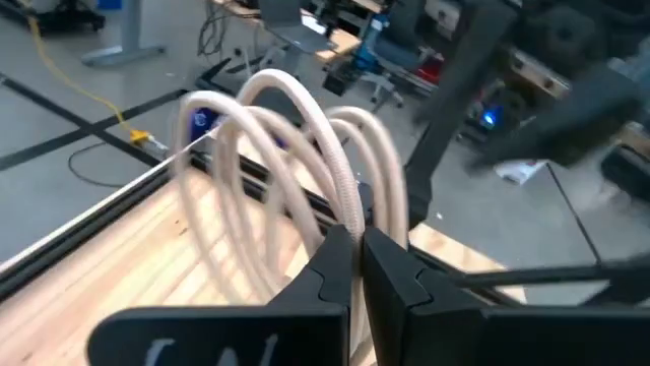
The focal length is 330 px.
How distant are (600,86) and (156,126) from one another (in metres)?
2.221

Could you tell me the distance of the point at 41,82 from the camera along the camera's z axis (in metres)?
1.906

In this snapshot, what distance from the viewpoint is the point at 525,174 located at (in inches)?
132.81

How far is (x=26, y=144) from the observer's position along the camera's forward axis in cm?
155.0

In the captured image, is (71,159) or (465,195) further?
(465,195)

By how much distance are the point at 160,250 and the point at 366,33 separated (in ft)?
12.463

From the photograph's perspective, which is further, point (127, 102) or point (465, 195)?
point (465, 195)

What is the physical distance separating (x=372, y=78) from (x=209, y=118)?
3.203 m

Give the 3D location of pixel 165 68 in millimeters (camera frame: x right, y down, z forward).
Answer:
(-1279, -922, 2566)

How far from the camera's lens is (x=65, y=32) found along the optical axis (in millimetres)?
2393

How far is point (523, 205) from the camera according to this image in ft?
10.366

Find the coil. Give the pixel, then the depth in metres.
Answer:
[351, 207], 0.101 metres

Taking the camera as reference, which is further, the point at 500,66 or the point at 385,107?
the point at 385,107

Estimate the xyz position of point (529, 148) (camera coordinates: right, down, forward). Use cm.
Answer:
(10.7, -2.0, 17.3)

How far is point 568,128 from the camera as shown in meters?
0.165

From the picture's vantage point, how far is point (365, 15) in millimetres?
3956

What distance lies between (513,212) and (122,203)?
3.192 metres

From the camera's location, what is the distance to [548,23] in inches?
7.14
